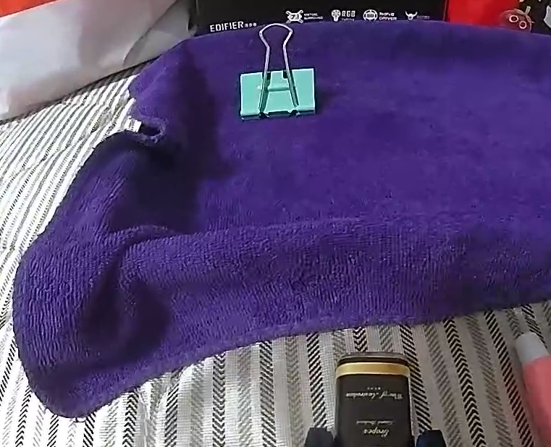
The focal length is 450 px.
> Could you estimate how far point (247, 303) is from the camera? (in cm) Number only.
13.7
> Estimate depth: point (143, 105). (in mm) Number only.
215
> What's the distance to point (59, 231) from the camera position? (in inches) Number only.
5.4
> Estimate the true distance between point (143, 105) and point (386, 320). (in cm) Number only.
15.9
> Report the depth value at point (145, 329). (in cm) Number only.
13.5
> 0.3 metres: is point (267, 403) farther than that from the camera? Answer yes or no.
no
